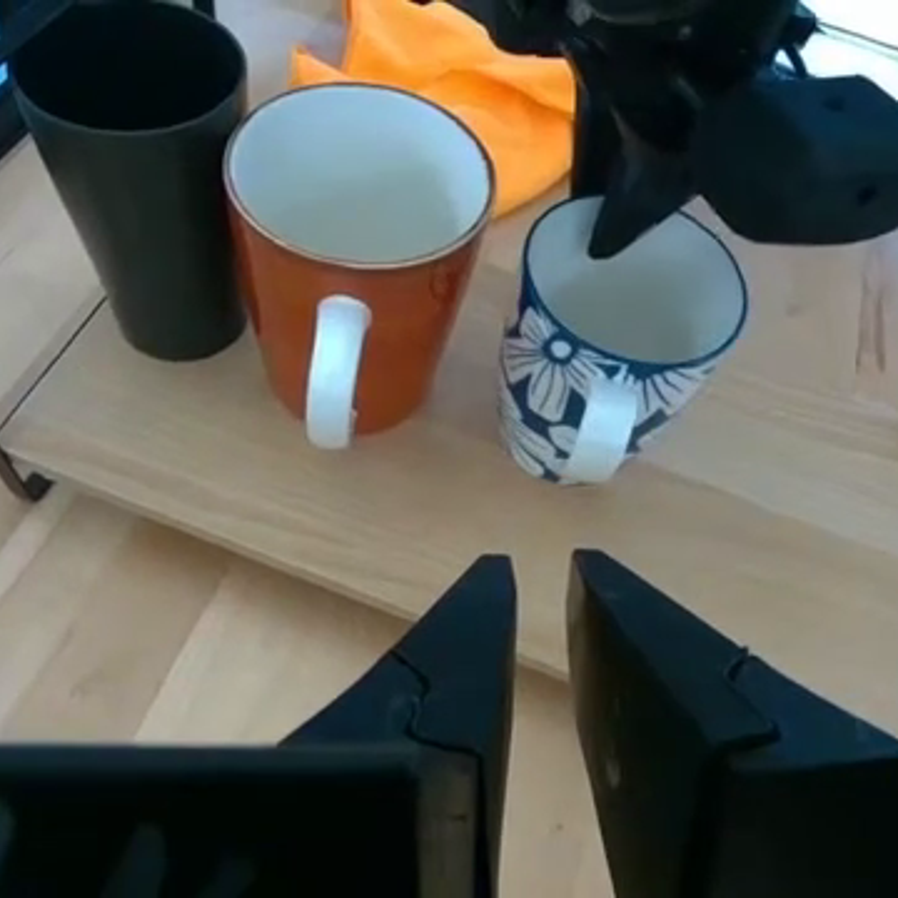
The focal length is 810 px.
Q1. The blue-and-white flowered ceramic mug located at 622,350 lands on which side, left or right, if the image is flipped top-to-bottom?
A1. Right.

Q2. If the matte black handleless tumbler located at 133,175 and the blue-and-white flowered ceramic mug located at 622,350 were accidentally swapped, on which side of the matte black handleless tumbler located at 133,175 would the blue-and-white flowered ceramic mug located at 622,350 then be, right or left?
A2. Left.

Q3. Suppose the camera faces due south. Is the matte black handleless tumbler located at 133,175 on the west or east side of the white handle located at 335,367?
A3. East.

